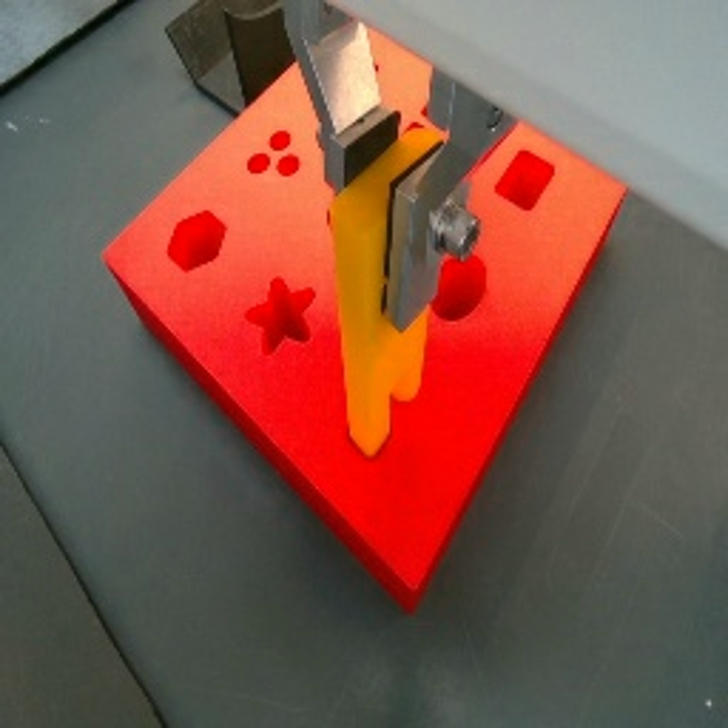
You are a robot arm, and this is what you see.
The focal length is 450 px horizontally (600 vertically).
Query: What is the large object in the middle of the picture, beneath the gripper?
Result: It is a red board with holes of different shapes cut into it.
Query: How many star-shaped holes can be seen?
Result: There is one star-shaped hole.
Query: what depth is the red block located at 228,342 at
No need to be exact.
Result: 24 centimetres.
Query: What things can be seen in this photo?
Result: metal gripper, yellow-orange piece, red shape-sorting board, grey surface
